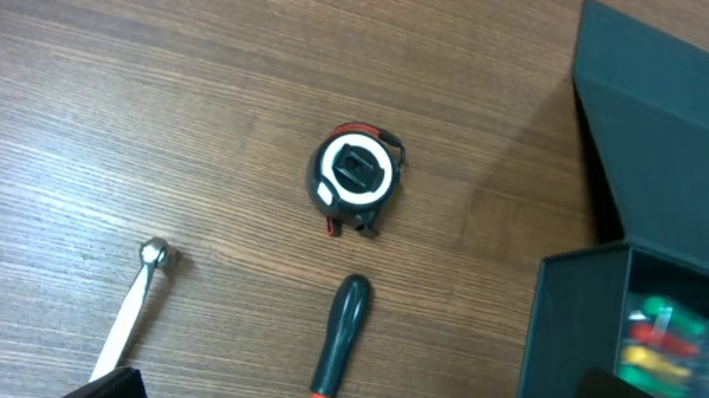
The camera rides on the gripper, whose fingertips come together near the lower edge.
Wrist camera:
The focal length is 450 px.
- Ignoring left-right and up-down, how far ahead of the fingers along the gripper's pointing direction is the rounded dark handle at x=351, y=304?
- roughly 15.9 centimeters
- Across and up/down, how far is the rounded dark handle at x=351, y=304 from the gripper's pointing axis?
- left 0.6 centimeters, then down 9.1 centimeters
